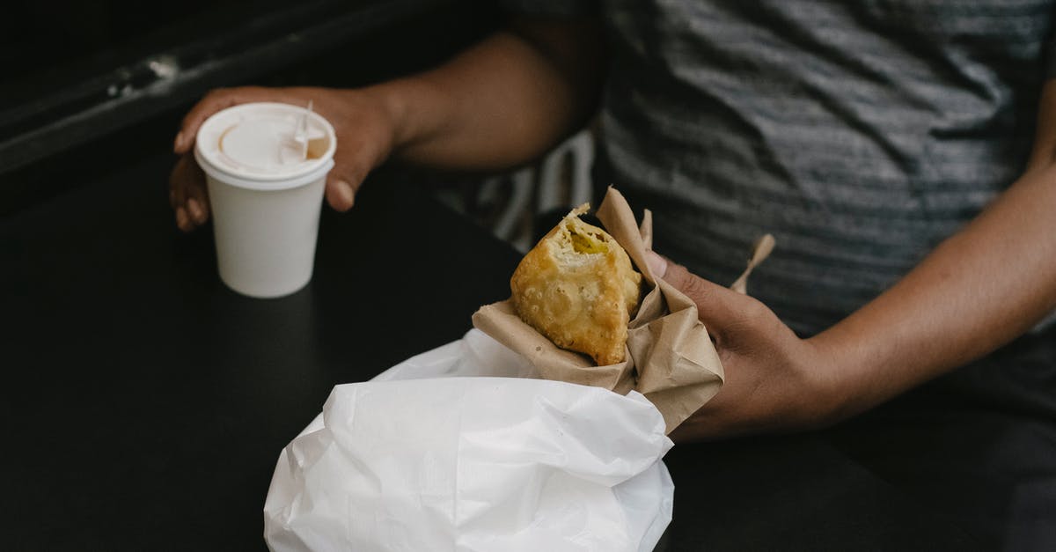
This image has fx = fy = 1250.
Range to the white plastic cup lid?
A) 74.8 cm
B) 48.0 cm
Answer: A
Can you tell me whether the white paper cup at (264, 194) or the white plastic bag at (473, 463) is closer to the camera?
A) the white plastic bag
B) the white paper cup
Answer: A
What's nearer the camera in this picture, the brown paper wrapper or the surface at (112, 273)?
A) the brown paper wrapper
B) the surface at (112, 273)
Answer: A
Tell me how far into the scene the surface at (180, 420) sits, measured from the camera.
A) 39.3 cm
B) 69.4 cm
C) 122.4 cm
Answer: B
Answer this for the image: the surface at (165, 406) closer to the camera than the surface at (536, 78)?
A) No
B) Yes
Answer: B
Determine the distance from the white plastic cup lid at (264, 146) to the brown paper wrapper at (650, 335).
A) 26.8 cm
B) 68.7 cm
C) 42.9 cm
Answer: A
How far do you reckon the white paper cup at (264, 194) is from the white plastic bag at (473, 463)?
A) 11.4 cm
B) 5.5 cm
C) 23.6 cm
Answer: C
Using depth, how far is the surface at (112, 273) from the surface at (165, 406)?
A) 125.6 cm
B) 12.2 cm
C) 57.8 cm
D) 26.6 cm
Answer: B
